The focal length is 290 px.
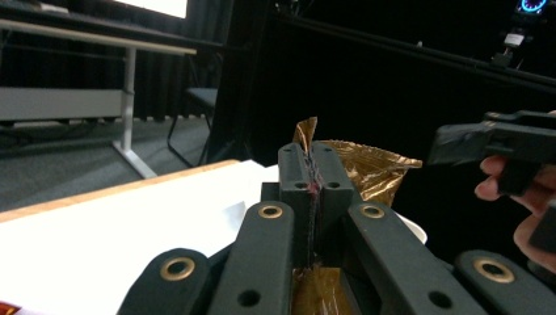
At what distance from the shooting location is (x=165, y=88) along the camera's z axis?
2307 millimetres

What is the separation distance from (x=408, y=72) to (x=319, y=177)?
1.136 meters

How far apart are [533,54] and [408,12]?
17.13 inches

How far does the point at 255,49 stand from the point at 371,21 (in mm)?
546

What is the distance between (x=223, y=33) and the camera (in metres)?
2.474

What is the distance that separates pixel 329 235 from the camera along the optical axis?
0.080 m

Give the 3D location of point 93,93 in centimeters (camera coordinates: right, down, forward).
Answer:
(-98.8, -34.3, 151.5)

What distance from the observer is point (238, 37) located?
1.395 metres

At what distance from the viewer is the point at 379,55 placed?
1.116 m

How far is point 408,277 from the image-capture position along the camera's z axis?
0.050 metres

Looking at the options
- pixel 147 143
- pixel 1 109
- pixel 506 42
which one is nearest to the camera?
pixel 506 42

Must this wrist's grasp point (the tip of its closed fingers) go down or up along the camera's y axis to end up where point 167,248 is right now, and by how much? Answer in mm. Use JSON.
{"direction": "down", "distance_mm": 110}

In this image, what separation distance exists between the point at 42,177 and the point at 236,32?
118.4cm

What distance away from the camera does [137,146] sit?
189.7 centimetres

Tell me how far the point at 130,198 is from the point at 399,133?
3.170 feet

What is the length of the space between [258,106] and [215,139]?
0.312m

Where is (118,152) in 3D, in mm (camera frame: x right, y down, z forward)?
(-998, -32, 1773)

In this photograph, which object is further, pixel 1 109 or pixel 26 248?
pixel 1 109

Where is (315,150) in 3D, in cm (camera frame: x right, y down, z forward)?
(1.3, -0.3, 9.8)

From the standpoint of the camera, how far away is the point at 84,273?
1.000 feet

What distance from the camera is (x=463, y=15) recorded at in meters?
1.002

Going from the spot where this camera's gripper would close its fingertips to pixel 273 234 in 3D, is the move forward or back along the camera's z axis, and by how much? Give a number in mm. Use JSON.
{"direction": "back", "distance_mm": 52}

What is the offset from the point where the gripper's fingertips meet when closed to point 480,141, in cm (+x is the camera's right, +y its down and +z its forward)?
(12.3, -1.8, 7.2)

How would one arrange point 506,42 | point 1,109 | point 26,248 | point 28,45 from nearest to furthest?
point 26,248 → point 506,42 → point 1,109 → point 28,45

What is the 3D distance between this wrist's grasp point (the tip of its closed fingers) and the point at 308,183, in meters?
0.033

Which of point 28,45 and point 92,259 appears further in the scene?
point 28,45

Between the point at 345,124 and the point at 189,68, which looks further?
the point at 189,68
